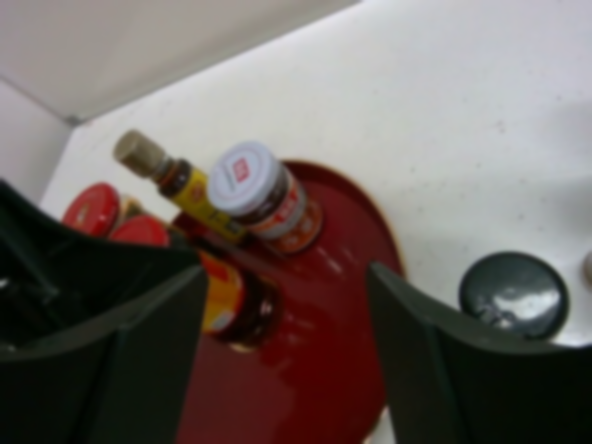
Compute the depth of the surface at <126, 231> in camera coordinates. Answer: 24.4 centimetres.
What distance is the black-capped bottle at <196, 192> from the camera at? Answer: 30.7 centimetres.
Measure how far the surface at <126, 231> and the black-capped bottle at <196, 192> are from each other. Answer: 7.7 centimetres.
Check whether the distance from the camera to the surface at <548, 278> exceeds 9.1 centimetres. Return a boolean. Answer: True
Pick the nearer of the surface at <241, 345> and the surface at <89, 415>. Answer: The surface at <89, 415>.
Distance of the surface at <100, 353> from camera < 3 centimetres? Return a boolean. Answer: False
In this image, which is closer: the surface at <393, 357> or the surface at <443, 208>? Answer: The surface at <393, 357>.
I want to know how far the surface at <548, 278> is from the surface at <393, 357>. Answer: 8.6 centimetres.
